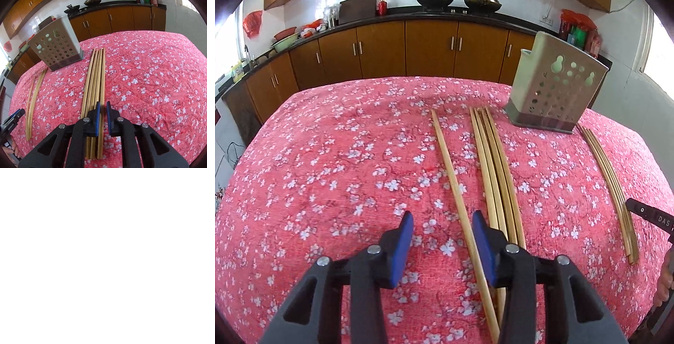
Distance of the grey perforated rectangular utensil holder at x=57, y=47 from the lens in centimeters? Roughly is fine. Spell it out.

eighteen centimetres

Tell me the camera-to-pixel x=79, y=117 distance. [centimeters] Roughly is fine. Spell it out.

thirteen centimetres

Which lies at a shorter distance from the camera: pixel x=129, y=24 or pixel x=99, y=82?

pixel x=99, y=82

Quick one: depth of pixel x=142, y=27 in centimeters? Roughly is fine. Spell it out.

one hundred six centimetres

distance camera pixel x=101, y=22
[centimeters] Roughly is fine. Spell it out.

one hundred one centimetres

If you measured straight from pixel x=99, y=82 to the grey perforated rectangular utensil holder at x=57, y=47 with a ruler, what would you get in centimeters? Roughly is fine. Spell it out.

fifteen centimetres

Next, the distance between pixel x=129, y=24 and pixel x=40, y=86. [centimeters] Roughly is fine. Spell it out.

one hundred forty-nine centimetres

